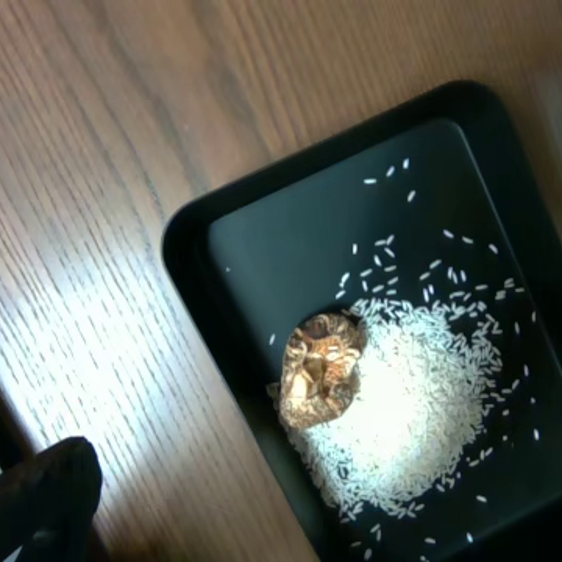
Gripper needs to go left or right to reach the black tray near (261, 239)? Left
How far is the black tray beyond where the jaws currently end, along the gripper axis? 0.195 meters
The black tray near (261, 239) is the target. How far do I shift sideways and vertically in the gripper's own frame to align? Left: 0.043 meters, down: 0.032 meters
